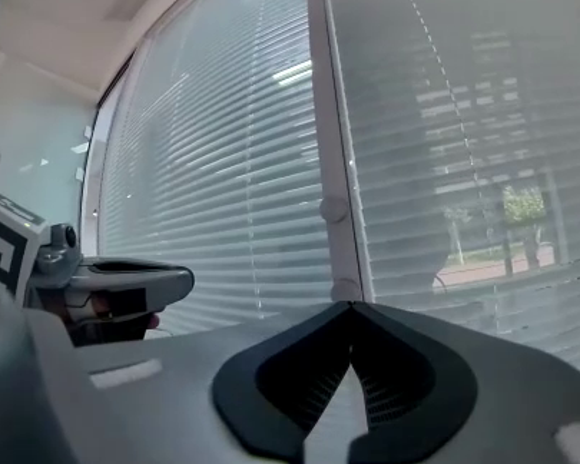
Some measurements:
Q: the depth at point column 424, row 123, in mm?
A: 184mm.
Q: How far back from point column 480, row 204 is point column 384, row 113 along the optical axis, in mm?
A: 56mm.
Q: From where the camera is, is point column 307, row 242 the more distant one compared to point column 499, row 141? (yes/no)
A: Yes.
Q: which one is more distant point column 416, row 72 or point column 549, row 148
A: Point column 416, row 72.
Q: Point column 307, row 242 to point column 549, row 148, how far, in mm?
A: 302mm.
